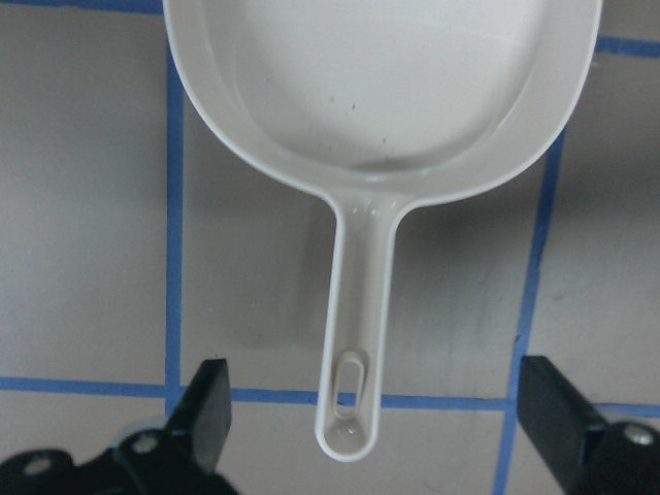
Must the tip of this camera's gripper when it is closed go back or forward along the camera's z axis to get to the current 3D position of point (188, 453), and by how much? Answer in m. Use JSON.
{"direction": "back", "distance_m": 0.055}

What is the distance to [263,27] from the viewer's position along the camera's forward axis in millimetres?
268

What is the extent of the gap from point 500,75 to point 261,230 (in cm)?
16.9

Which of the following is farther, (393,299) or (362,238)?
(393,299)

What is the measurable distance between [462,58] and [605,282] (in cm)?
17.1

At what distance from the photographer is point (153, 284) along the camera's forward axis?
301 mm

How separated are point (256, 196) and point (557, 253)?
19.4cm

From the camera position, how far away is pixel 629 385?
33.0cm

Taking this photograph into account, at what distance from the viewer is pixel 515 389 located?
0.326 meters

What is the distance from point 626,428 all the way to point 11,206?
323 millimetres

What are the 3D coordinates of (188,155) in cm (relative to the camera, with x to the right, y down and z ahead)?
(-8.9, -5.4, 28.6)

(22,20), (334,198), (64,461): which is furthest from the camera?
(22,20)

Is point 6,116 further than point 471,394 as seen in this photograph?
No

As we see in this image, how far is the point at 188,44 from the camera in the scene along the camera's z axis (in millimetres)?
246

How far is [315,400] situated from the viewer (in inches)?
12.65

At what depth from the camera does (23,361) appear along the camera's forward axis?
306 millimetres

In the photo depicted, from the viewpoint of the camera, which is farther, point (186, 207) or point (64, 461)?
point (186, 207)

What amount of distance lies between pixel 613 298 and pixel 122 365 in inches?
12.71

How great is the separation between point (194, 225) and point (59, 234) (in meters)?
0.082

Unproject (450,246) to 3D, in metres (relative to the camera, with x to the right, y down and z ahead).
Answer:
(0.070, 0.000, 0.304)

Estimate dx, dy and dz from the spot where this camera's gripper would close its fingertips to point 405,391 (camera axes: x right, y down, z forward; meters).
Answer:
(0.034, 0.058, 0.164)

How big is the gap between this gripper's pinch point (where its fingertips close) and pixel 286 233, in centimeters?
15.3

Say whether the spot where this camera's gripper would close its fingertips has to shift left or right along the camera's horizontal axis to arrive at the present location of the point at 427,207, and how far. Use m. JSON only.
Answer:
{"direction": "right", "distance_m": 0.044}

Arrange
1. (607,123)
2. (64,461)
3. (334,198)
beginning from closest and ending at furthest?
(64,461) → (334,198) → (607,123)

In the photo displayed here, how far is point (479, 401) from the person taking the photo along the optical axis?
0.327m

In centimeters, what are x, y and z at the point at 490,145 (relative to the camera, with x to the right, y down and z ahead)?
(8.8, -5.8, 27.8)

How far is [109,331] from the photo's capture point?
1.001ft
